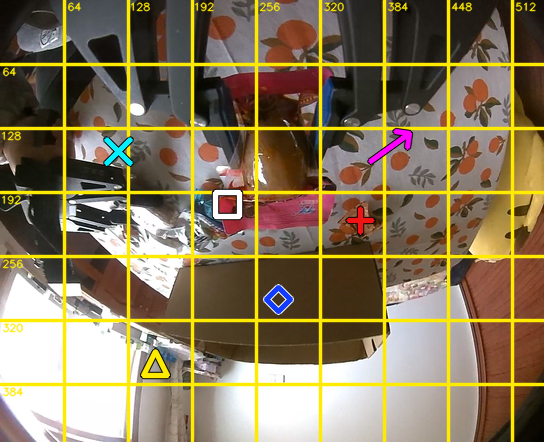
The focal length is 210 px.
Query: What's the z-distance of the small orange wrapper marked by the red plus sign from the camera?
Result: 19.4 centimetres
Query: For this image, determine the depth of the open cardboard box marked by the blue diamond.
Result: 22.9 centimetres
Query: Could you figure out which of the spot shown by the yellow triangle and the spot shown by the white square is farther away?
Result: the spot shown by the yellow triangle
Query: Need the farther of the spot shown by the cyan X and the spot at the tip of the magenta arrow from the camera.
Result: the spot shown by the cyan X
